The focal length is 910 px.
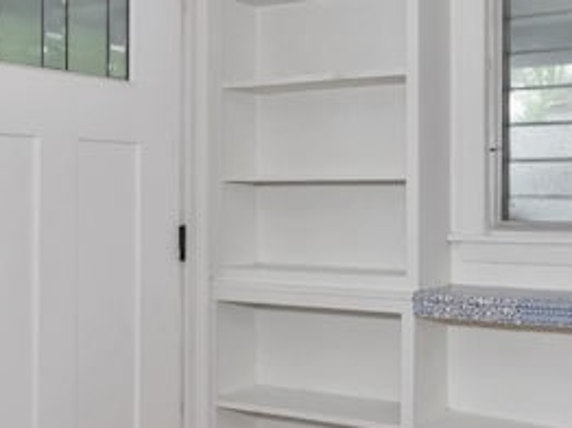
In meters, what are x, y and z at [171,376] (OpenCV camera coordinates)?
(-0.36, 0.52, 2.97)

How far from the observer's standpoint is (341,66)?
123 inches

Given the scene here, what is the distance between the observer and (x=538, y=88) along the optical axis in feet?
9.04

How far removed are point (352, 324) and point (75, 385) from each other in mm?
950

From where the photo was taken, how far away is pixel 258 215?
10.9 feet

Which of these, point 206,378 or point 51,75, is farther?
point 206,378

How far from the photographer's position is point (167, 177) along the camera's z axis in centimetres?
292

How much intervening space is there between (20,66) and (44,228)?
439 millimetres

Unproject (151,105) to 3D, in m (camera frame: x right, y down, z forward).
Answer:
(-0.41, -0.34, 2.85)

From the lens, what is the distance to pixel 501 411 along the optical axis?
2.82 m

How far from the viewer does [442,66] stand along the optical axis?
9.21ft

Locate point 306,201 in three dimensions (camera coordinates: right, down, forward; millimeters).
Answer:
(77, -44, 3212)

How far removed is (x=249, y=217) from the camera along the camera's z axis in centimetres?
327

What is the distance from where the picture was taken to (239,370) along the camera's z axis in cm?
322

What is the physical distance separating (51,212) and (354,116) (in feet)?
3.54

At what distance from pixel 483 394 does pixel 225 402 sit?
2.80 ft

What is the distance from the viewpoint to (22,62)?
2.48m

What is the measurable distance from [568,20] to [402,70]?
0.53 metres

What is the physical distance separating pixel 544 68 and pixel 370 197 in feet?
2.37

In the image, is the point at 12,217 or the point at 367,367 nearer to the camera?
the point at 12,217
